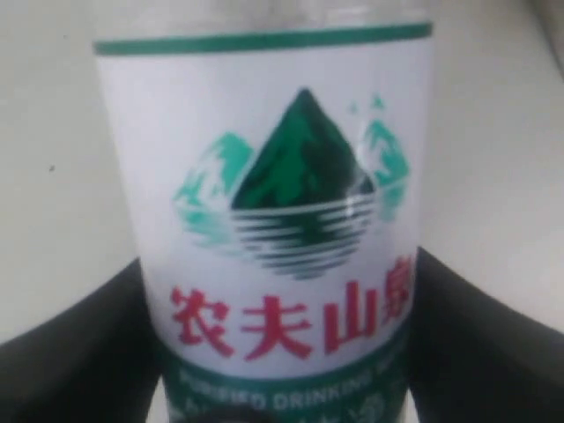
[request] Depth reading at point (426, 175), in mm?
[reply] 127
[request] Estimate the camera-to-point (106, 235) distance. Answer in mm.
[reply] 130
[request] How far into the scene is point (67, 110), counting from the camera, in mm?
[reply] 118
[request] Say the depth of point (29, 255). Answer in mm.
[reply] 131
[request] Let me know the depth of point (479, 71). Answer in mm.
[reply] 118
